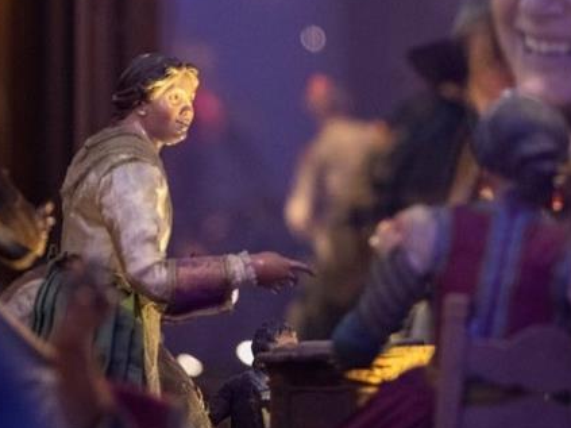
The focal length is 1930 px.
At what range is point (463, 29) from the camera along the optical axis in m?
6.33

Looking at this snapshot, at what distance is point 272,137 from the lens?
27.3 ft

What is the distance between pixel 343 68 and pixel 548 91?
172 centimetres

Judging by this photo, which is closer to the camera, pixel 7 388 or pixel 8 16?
pixel 7 388

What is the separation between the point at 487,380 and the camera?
11.5 feet

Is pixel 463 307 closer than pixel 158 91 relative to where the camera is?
Yes

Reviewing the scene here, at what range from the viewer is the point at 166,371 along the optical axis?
214 inches

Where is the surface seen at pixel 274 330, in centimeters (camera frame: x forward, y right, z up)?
(571, -3, -34)

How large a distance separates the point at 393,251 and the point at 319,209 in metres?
3.84

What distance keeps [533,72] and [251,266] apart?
1.41 m

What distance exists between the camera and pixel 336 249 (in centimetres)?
720

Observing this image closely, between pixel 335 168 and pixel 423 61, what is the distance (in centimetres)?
104

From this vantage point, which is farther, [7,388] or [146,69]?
[146,69]

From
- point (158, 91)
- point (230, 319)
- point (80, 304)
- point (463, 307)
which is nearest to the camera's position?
point (80, 304)

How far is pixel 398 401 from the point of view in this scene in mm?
3719

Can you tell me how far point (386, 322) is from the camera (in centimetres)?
383

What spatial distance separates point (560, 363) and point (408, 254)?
0.43 m

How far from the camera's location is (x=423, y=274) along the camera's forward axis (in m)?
3.77

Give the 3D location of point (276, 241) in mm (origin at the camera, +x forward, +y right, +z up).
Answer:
(8093, -39, -113)

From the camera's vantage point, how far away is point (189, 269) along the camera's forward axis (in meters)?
4.97

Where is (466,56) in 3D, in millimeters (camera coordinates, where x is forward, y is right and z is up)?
(6332, 595, 519)

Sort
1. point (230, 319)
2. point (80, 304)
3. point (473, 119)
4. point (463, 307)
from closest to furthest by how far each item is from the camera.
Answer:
point (80, 304) < point (463, 307) < point (473, 119) < point (230, 319)

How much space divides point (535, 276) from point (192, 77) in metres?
1.77
